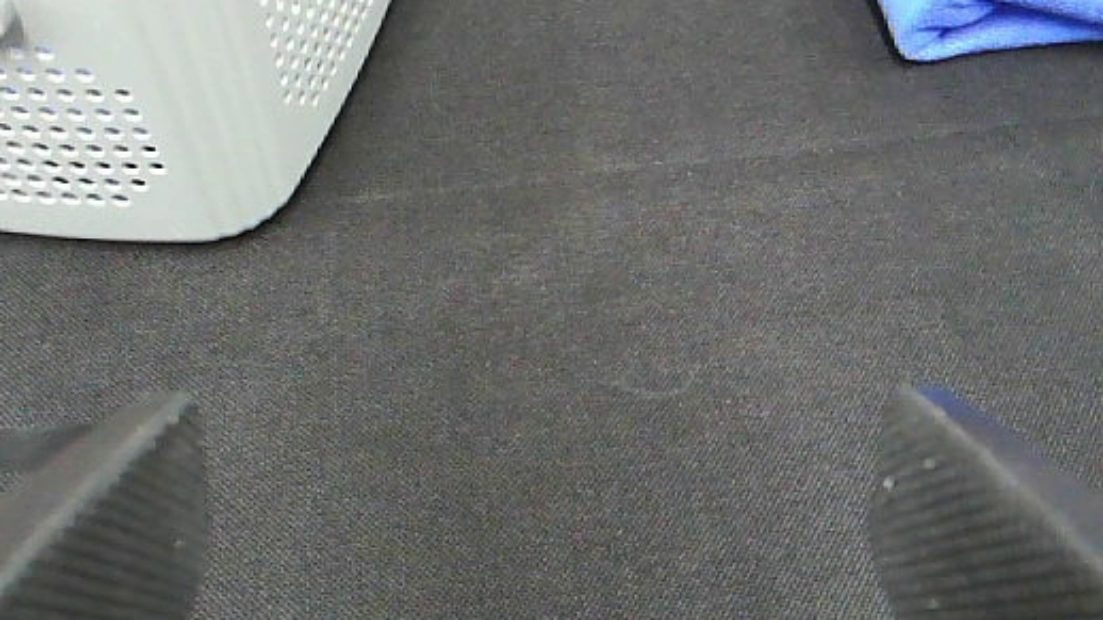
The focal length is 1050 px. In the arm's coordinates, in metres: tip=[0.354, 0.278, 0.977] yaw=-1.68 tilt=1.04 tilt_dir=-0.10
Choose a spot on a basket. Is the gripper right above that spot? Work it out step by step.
Basket: at (139, 45)
Spot straight below the gripper: below the image
Error right in the image ≈ -0.134 m
Error up in the image ≈ 0.213 m
Image right, in the arm's axes = (cos(yaw), sin(yaw)) = (cos(-1.68), sin(-1.68)) = (-0.109, -0.994)
Image up, in the arm's axes = (-sin(yaw), cos(yaw)) = (0.994, -0.109)
Move = error right × image right + error up × image up = -0.134 × (-0.109, -0.994) + 0.213 × (0.994, -0.109) = (0.226, 0.110) m
Goal = tip + move = (0.354, 0.278) + (0.226, 0.110) = (0.580, 0.388) m
Distance to move = √(0.226² + 0.110²) = 0.251 m
Lined up (within 0.02 m)? 0.251 ≥ 0.02, so no
